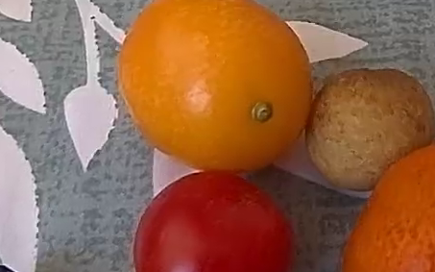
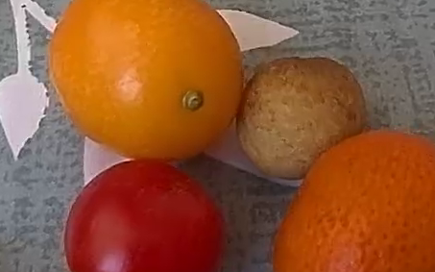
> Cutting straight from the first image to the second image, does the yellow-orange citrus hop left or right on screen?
left
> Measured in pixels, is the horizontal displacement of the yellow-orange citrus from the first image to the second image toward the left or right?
left
